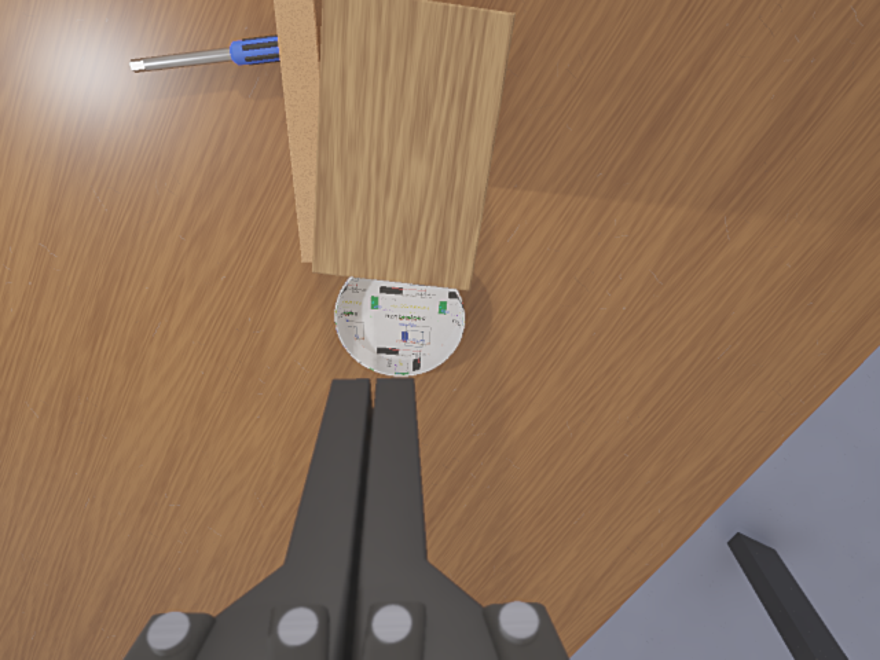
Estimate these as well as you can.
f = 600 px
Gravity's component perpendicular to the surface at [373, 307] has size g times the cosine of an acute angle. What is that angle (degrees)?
around 0°
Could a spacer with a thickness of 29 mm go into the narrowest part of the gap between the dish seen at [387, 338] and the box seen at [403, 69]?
yes
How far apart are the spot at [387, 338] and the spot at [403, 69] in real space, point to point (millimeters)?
around 320 mm
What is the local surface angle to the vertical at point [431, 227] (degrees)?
around 90°
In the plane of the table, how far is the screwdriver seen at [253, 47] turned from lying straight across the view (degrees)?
around 6°
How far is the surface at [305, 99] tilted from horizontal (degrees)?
around 0°
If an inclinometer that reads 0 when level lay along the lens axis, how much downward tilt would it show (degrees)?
around 64°
